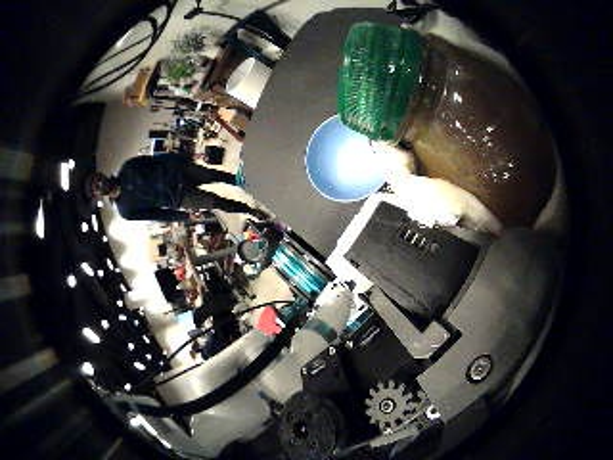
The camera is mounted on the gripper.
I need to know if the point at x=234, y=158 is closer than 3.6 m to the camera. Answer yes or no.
yes
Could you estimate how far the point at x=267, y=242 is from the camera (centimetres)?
125.3 cm from the camera.
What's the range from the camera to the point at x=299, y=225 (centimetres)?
Somewhere near 39.1 cm.
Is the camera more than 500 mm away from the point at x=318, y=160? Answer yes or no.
no
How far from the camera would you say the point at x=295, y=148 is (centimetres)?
It's roughly 37.1 cm from the lens.
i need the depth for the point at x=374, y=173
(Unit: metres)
Its depth is about 0.255 m.
